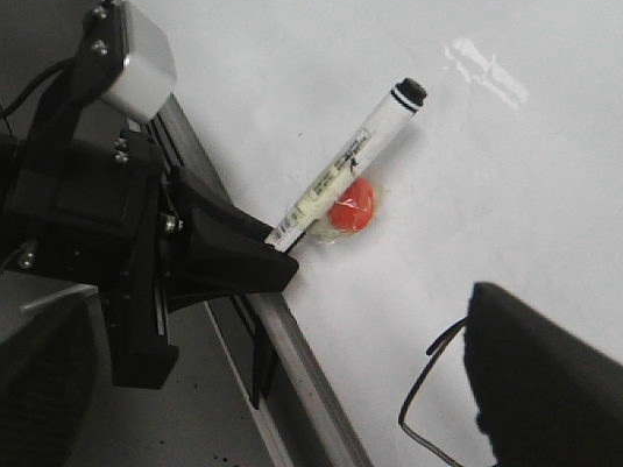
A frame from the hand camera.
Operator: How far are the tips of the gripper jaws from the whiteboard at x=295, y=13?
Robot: My estimate: 26.9 cm.
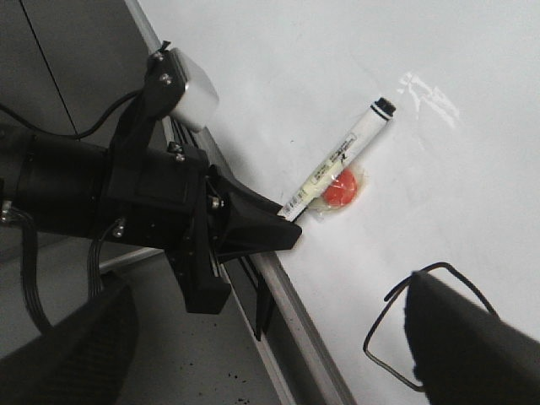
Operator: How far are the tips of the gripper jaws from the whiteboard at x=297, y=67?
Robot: My estimate: 25.9 cm.
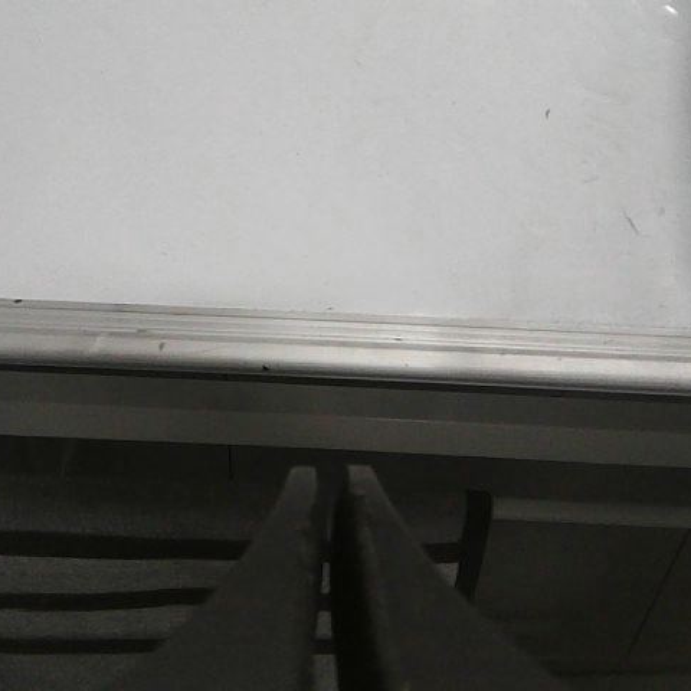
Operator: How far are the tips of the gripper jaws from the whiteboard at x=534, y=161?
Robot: My estimate: 15.2 cm.
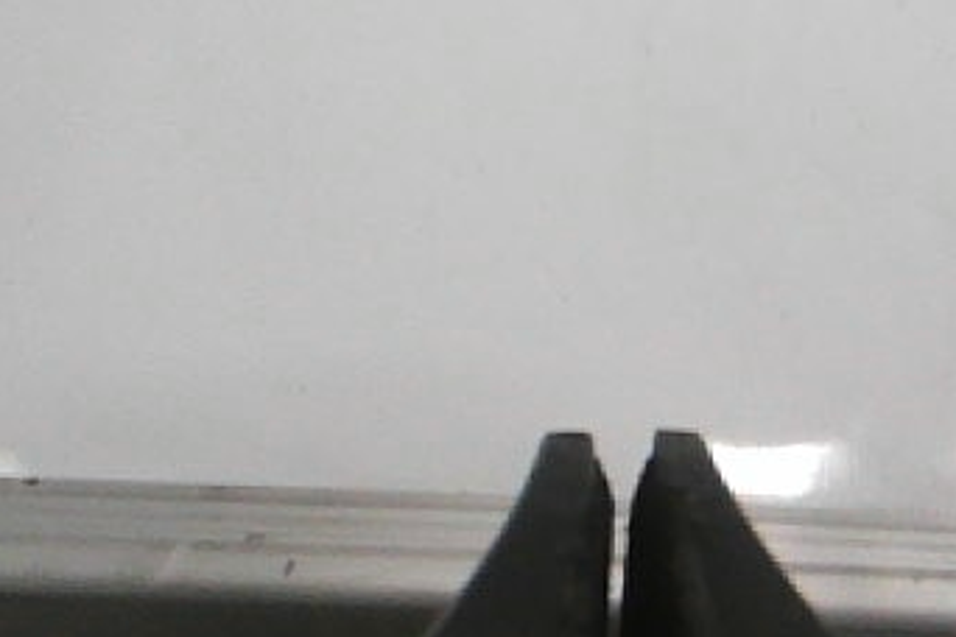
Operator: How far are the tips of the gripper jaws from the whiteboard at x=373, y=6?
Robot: My estimate: 16.3 cm.
